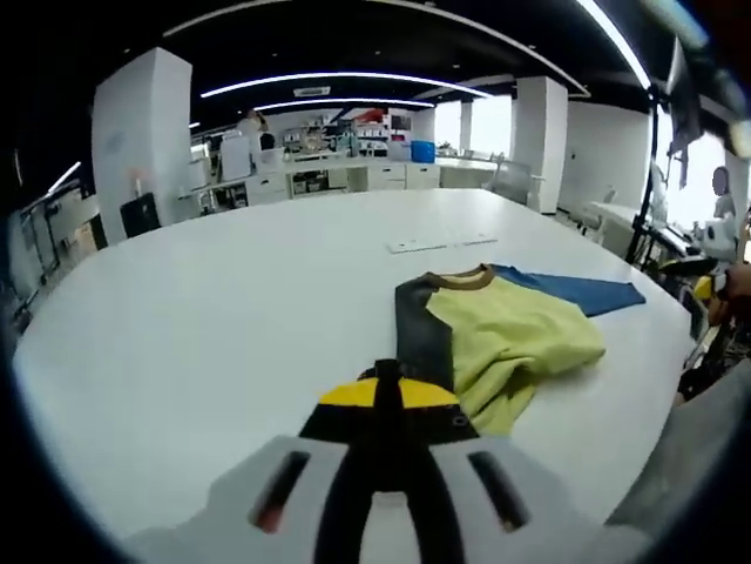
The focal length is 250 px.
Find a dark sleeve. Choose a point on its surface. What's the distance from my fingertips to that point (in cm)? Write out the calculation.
Where the fingertips would meet: pixel (380, 372), depth: about 12.4 cm
Dark sleeve: pixel (424, 335), depth: about 28.7 cm
Ahead = object depth - fingertip depth = 28.7 - 12.4 = 16.3 cm
Right of the fingertips: about 4.9 cm
Down from the fingertips: about 2.0 cm
Straight-line distance = sqrt(ahead^2 + right^2 + down^2) = sqrt(16.3^2 + 4.9^2 + 2.0^2) = 17.1 cm
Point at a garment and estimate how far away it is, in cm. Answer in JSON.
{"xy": [478, 335], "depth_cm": 28.2}
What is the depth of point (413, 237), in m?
0.59
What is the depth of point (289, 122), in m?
5.18
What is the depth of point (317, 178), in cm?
452.5
